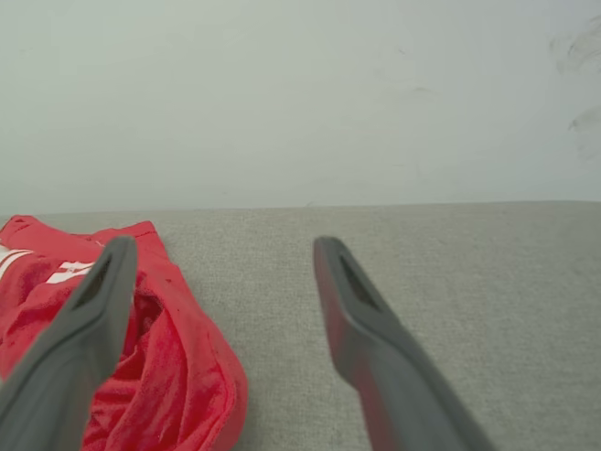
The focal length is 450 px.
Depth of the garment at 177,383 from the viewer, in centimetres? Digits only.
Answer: 19
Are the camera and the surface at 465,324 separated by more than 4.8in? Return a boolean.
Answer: true
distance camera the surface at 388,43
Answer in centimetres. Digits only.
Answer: 58
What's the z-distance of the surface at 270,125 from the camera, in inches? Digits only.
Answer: 24
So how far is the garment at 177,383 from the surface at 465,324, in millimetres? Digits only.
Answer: 193
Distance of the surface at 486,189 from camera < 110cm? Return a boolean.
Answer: true
